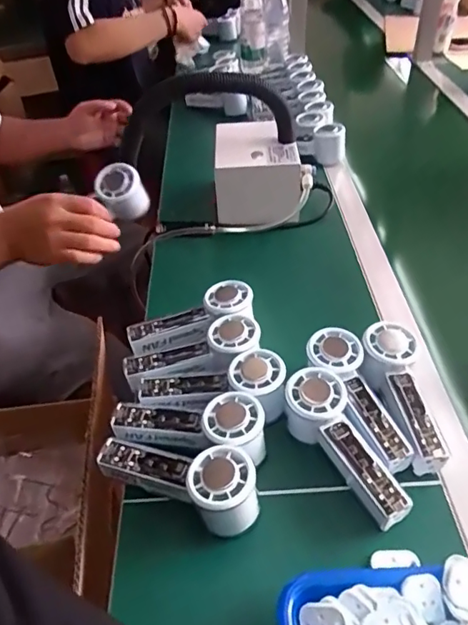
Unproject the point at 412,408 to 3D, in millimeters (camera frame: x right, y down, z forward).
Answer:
(172, 93, 505)

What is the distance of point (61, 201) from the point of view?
634 mm

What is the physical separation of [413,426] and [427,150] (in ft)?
4.410

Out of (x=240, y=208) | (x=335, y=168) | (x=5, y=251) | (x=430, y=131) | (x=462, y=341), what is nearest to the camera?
(x=5, y=251)

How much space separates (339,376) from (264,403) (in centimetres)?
8.0

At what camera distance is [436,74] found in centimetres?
132.6

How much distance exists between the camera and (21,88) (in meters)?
2.234

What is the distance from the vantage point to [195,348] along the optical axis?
575 millimetres

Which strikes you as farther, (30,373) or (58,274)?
(58,274)

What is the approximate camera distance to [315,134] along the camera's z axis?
0.908 metres

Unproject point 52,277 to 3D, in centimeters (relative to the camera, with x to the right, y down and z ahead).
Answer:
(-35.7, -6.9, 101.5)

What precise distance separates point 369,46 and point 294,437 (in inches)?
77.56

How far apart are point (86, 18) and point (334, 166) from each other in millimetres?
657

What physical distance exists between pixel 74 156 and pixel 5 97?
1293 mm

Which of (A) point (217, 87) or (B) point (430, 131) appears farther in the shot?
(B) point (430, 131)

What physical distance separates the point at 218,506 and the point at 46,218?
1.289 feet

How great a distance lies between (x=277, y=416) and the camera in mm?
526

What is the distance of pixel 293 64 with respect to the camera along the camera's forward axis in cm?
117.2

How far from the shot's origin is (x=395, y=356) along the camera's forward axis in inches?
20.77

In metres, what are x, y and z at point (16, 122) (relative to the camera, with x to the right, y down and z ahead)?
(-0.448, -0.392, 1.052)

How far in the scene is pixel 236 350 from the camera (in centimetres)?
54.5

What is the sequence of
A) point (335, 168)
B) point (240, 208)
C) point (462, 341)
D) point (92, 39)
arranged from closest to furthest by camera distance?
point (240, 208)
point (335, 168)
point (92, 39)
point (462, 341)
